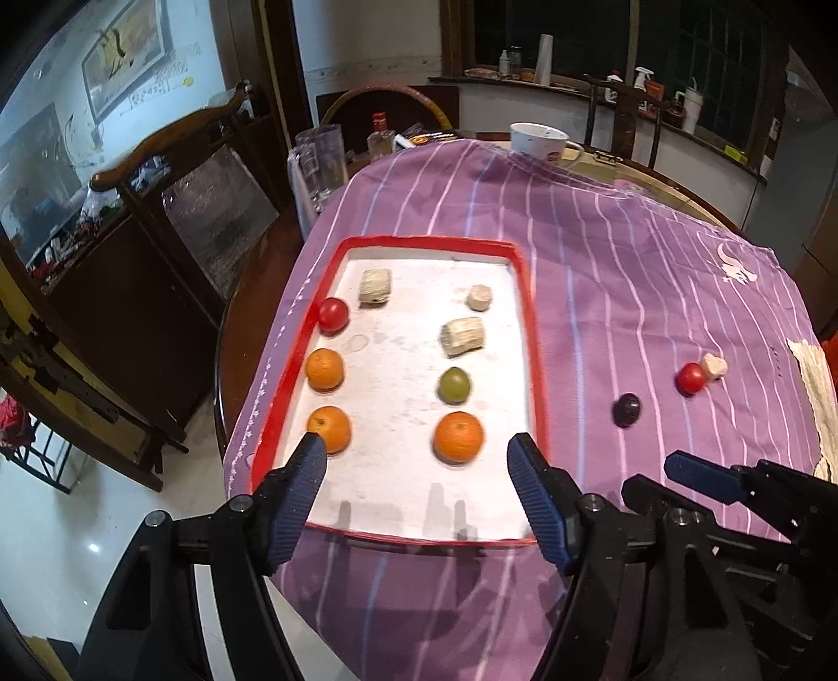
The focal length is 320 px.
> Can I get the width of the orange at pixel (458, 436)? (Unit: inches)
1.3 inches
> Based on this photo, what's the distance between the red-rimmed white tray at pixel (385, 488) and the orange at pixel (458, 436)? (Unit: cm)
6.7 centimeters
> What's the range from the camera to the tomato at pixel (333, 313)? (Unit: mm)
292 millimeters
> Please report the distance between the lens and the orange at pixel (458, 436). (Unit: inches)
8.3 inches
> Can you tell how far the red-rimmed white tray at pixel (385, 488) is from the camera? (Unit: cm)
21.9 centimeters
